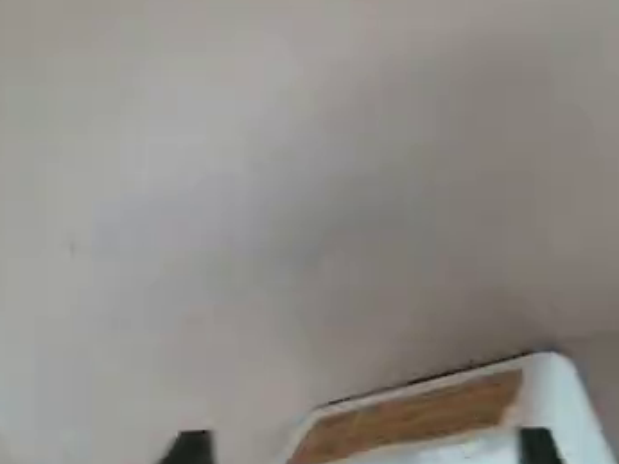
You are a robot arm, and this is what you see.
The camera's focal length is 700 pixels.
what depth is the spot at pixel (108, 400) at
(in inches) Approximately 23.6 in.
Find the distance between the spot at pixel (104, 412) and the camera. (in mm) Approximately 607 mm.
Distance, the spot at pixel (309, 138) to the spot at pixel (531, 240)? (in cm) Approximately 15.4 cm.
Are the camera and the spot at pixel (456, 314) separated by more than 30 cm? Yep.
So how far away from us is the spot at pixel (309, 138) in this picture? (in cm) Approximately 44.5 cm.
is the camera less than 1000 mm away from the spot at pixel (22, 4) Yep.
